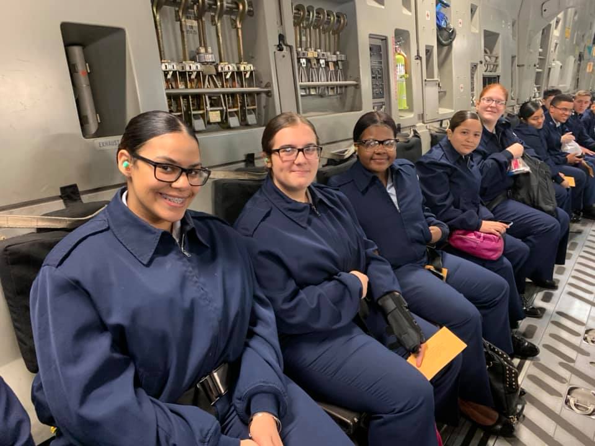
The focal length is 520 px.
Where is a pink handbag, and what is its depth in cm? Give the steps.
Position in the image: (477, 243)
Endpoints: (449, 236), (503, 249)
Size in the image = sqrt((503 - 449)**2 + (249 - 236)**2) = 56 px
Actual size ~ 23.2 cm
Distance from the camera = focal length * actual size / size in the image = 520 * 23.2 / 56 = 215.4 cm
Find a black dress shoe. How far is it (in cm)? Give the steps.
Position in the image: (498, 427)
Endpoints: (471, 422), (514, 428)
Size in the image = sqrt((514 - 471)**2 + (428 - 422)**2) = 43 px
Actual size ~ 14.2 cm
Distance from the camera = focal length * actual size / size in the image = 520 * 14.2 / 43 = 171.7 cm
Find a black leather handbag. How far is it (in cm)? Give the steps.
Position in the image: (504, 382)
Endpoints: (484, 339), (516, 420)
Size in the image = sqrt((516 - 484)**2 + (420 - 339)**2) = 87 px
Actual size ~ 28.7 cm
Distance from the camera = focal length * actual size / size in the image = 520 * 28.7 / 87 = 171.5 cm
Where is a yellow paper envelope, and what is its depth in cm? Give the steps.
Position in the image: (439, 352)
Endpoints: (419, 371), (455, 335)
Size in the image = sqrt((455 - 419)**2 + (371 - 335)**2) = 51 px
Actual size ~ 15.0 cm
Distance from the camera = focal length * actual size / size in the image = 520 * 15.0 / 51 = 152.9 cm
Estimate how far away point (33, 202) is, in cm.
135.2
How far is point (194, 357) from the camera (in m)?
1.20
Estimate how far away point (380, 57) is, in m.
2.69
